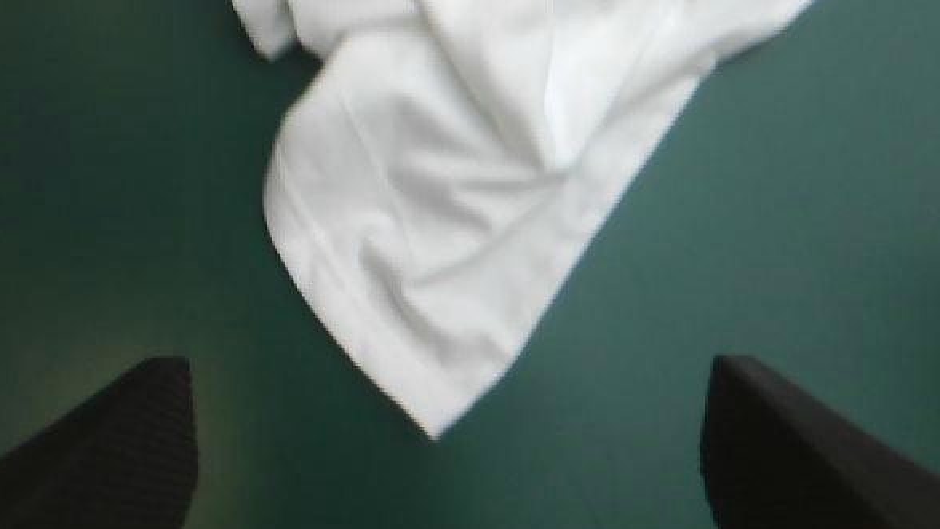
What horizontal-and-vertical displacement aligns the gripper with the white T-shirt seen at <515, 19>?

right 3.2 centimeters; up 2.2 centimeters

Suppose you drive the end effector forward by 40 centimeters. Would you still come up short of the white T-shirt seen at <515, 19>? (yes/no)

no

